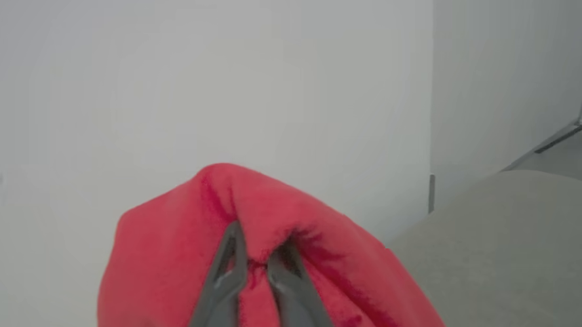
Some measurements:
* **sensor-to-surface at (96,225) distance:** 40.1 cm.
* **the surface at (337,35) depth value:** 49.1 cm.
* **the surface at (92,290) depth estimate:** 42.3 cm.
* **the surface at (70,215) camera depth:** 38.2 cm.
